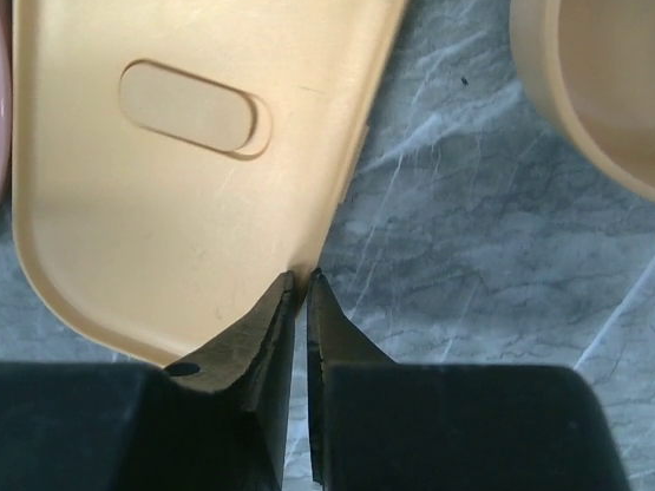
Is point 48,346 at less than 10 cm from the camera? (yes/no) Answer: no
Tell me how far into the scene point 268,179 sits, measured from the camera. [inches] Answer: That's 5.5 in.
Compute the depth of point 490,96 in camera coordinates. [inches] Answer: It's roughly 4.9 in from the lens.
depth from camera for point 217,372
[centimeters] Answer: It's roughly 7.4 cm from the lens.
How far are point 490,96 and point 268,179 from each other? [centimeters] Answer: I'd say 6.7 cm.
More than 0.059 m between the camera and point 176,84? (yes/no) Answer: yes
